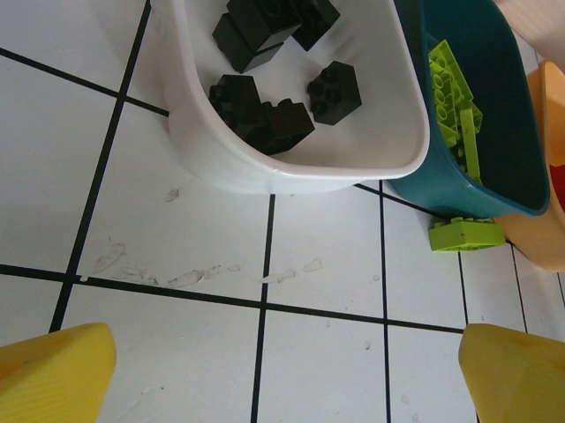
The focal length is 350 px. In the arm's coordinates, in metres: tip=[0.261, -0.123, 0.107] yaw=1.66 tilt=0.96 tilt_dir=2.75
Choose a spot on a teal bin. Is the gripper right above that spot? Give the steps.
Teal bin: at (516, 159)
Going straight down, the gripper lands at: (174, 340)
Offset right in the picture ≈ 0.291 m
Offset up in the picture ≈ 0.163 m
Picture right, in the arm's axes = (cos(yaw), sin(yaw)) = (cos(1.66), sin(1.66)) = (-0.089, 0.996)
Picture up, in the arm's axes = (-sin(yaw), cos(yaw)) = (-0.996, -0.089)
Move = offset right · picture right + offset up · picture up = 0.291 · (-0.089, 0.996) + 0.163 · (-0.996, -0.089) = (-0.188, 0.275) m
New position = tip + move = (0.261, -0.123) + (-0.188, 0.275) = (0.073, 0.152) m
Length of the move = √((-0.188)² + 0.275²) = 0.333 m
Lined up (within 0.02 m)? 0.333 ≥ 0.02, so no
